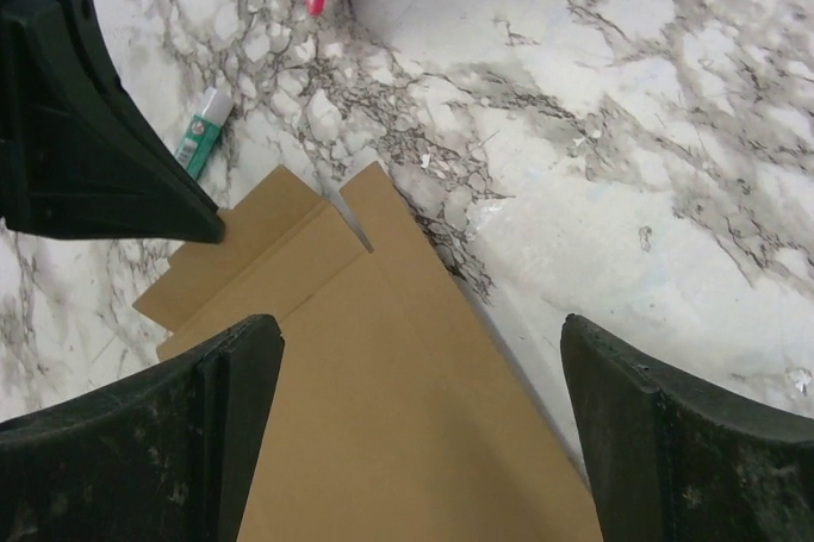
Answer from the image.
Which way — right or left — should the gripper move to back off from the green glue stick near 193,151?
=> right
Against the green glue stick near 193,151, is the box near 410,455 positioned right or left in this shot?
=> right
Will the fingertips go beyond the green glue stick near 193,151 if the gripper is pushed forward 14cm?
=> no
